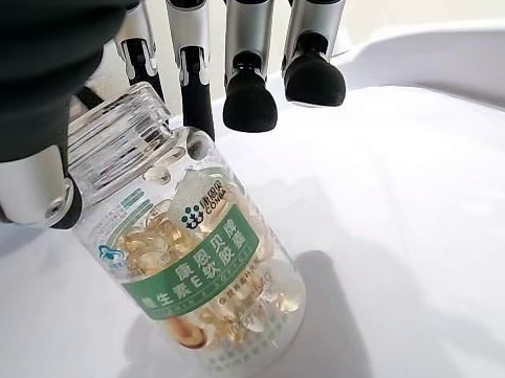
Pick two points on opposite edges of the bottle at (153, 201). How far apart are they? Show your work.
Actual size: about 8.6 cm
Edges: (92, 111), (264, 364)
Apparent size = sqrt((264 - 92)^2 + (364 - 111)^2) = 306 px
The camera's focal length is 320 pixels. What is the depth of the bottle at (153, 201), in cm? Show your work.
Distance = focal length * actual size / apparent size = 320 * 8.6 / 306 = 9.0 cm
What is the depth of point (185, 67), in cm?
11.8
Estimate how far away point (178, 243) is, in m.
0.080
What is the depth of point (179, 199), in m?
0.081
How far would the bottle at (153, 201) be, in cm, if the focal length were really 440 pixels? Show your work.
Distance = focal length * actual size / apparent size = 440 * 8.6 / 306 = 12.4 cm
